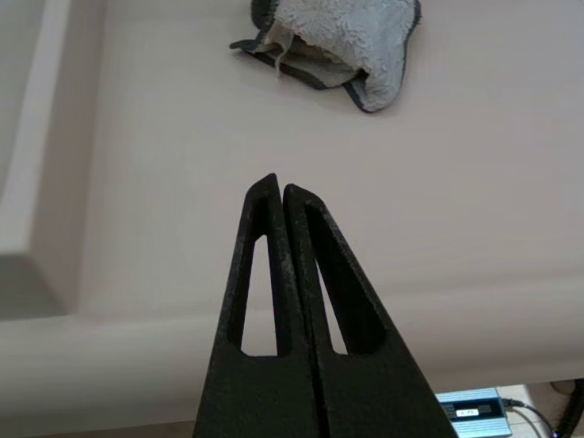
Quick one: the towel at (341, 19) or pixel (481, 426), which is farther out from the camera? Probably pixel (481, 426).
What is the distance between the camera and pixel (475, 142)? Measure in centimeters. Close to 31.3 cm.
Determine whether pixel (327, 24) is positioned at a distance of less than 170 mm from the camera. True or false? false
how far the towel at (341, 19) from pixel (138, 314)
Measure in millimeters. Best guess: 195 mm.
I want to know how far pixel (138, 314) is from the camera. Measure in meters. About 0.232 m from the camera.
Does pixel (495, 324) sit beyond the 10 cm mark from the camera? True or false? true
